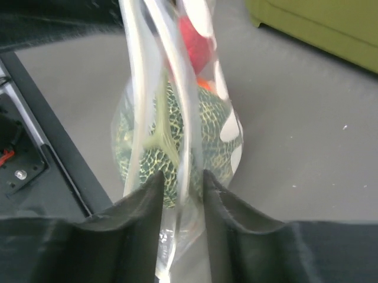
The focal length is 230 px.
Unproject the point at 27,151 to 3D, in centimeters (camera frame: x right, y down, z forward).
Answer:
(-25.7, 1.2, 36.2)

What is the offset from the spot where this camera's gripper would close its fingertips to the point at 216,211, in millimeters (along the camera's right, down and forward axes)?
(14, 5, -64)

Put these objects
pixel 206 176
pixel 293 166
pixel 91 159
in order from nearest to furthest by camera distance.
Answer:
pixel 206 176
pixel 293 166
pixel 91 159

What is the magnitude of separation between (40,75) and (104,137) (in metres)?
0.210

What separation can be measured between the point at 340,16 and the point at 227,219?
0.312 meters

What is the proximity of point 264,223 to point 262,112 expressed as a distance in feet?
0.925

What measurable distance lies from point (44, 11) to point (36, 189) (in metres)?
0.334

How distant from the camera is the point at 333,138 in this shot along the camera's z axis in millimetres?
299

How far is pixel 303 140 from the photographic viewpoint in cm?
30.5

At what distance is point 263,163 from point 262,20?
231 mm

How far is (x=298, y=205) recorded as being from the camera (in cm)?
27.7

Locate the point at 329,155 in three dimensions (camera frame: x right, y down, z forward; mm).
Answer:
(179, 16, 292)

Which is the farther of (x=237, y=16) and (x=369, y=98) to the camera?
(x=237, y=16)

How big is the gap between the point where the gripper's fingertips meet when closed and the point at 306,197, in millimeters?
201

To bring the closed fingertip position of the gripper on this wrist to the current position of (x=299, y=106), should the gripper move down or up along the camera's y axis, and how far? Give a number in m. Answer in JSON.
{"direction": "up", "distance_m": 0.071}

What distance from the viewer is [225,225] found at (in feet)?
0.223

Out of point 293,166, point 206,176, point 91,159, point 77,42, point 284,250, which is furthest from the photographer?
point 77,42

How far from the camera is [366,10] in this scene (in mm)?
248

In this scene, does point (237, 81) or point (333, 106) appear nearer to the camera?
point (333, 106)

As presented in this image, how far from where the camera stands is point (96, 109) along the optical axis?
0.384 metres

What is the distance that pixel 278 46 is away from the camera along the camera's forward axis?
1.203 feet

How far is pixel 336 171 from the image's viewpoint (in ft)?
0.930

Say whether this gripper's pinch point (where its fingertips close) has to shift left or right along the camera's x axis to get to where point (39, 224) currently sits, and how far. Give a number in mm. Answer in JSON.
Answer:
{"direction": "left", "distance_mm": 18}

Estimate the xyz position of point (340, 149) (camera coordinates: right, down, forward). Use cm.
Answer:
(19.3, 0.7, 29.3)

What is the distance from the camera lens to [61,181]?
34.0 centimetres

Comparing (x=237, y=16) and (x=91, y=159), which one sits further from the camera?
(x=237, y=16)

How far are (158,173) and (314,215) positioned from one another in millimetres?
225
